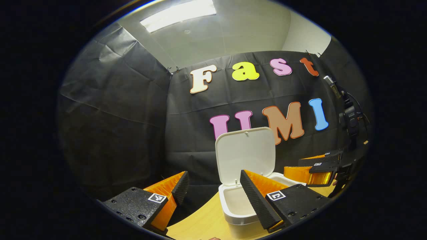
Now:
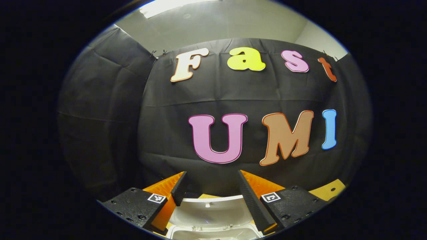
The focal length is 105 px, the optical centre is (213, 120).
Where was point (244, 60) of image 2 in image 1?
[243, 73]
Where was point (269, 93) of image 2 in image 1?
[264, 94]
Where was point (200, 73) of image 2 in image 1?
[213, 85]
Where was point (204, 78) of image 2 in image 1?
[217, 88]
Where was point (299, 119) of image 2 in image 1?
[289, 109]
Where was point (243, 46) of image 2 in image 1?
[241, 61]
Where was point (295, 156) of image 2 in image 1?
[293, 138]
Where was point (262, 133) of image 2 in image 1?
[264, 122]
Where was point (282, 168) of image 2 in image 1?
[288, 147]
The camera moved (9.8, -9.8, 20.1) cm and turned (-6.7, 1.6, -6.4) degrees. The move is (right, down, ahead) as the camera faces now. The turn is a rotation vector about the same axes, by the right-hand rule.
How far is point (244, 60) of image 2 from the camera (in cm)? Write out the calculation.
In image 1: (243, 73)
Lens distortion: too large to triangulate
Estimated depth: about 52.6 cm
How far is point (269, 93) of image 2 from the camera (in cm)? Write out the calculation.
In image 1: (264, 94)
Lens distortion: too large to triangulate
Estimated depth: about 47.7 cm
